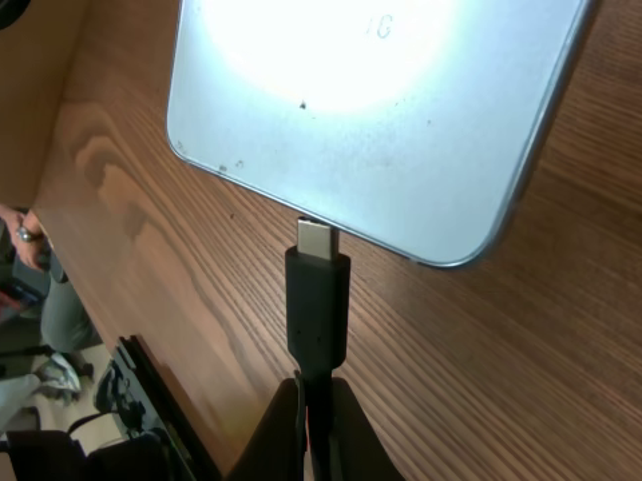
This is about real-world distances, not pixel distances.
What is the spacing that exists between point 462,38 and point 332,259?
0.044m

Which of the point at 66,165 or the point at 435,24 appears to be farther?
the point at 66,165

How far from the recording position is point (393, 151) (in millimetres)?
64

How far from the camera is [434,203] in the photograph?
0.062 metres

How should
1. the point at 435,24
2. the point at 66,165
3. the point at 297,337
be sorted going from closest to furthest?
the point at 435,24 < the point at 297,337 < the point at 66,165

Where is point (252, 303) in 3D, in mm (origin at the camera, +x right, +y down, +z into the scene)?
(-59, 54, 370)

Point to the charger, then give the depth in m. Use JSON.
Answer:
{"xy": [318, 314], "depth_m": 0.087}

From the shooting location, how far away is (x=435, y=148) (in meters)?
0.061

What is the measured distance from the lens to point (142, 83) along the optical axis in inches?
19.97

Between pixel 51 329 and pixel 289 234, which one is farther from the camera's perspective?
pixel 51 329

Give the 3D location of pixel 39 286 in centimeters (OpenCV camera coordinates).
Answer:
(-82.1, 13.5, 124.8)

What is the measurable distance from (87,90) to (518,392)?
25.10 inches

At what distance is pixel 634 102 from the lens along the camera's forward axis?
210mm

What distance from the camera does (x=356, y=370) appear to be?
0.301 meters

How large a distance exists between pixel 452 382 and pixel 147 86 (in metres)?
0.453

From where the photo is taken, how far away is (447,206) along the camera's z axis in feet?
0.200

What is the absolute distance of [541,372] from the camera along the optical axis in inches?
9.03

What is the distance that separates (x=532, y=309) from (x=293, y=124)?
0.680 ft
